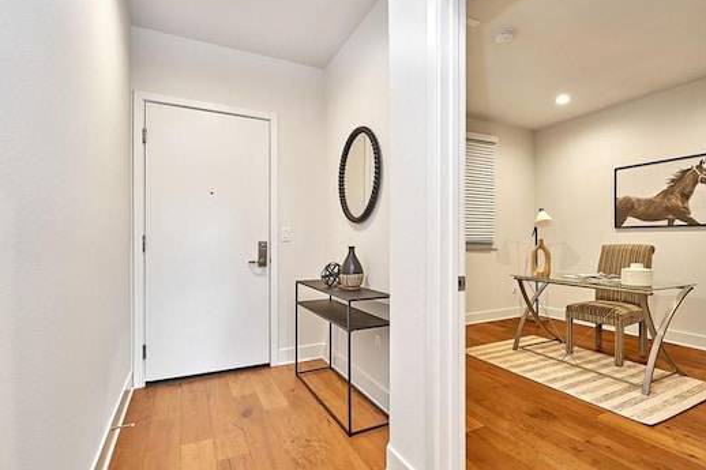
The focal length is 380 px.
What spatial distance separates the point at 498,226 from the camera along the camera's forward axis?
4855 millimetres

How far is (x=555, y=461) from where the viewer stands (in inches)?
69.7

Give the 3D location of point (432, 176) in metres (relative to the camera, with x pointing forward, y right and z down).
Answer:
(1.44, 0.31, -0.22)

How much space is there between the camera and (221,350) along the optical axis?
10.0 ft

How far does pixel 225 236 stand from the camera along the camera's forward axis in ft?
10.1

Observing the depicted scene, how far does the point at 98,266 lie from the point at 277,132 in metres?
1.76

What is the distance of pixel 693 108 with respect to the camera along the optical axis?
135 inches

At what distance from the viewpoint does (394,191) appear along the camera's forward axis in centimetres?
172

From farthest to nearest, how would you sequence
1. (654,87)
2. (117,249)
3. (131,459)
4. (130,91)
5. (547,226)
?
(547,226)
(654,87)
(130,91)
(117,249)
(131,459)

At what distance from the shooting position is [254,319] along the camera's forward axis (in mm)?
3145

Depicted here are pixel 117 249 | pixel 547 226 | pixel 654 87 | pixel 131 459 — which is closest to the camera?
pixel 131 459

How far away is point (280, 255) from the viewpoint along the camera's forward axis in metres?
3.22

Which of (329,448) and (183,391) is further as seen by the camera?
(183,391)

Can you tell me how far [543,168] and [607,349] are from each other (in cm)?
253

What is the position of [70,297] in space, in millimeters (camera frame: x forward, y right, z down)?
(1400, -972, 218)

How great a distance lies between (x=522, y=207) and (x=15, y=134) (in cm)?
512

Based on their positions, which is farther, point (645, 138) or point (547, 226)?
point (547, 226)

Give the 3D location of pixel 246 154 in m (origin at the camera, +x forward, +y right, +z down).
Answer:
(3.12, -0.84, -0.64)

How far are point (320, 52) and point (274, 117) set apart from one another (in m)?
0.64

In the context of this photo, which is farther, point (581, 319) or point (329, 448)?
point (581, 319)

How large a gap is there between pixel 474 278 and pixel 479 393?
7.20ft

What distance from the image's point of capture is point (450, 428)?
1.39 metres

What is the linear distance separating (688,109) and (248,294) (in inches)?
174
